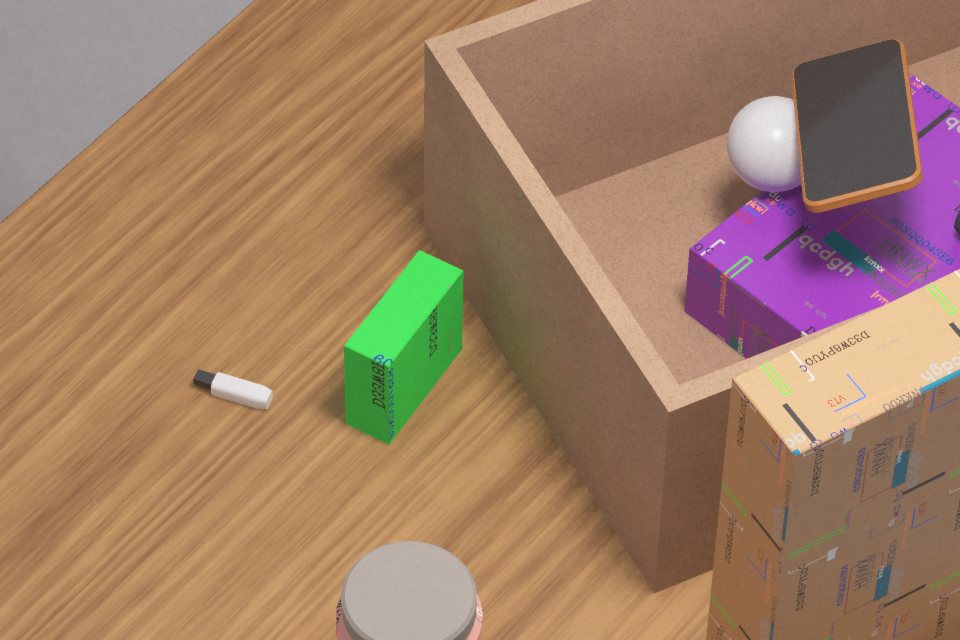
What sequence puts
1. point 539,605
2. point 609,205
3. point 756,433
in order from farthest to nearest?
point 609,205 → point 539,605 → point 756,433

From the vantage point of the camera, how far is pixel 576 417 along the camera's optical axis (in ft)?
7.496

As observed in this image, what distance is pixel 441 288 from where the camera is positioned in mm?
2307

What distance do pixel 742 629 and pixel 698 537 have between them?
0.110 m

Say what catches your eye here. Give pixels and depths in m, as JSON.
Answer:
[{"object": "box", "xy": [403, 347], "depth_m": 2.281}, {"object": "plug", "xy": [234, 389], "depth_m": 2.340}]

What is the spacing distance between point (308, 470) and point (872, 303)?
1.123 feet

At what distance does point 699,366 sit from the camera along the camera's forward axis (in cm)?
236.6

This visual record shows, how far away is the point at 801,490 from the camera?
79.30 inches

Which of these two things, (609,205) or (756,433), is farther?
(609,205)

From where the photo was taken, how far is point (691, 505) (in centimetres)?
221.5

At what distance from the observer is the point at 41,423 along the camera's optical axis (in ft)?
7.667

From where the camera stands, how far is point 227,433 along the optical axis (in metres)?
2.334

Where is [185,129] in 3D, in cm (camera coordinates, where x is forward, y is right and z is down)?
(248.2, -18.4, -11.9)

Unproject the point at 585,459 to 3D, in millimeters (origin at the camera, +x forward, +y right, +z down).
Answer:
(2297, 61, 80)

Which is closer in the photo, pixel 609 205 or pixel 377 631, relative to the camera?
pixel 377 631

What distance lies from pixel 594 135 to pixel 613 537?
10.63 inches

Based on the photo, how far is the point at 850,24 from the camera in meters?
2.458

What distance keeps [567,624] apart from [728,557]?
0.534 ft
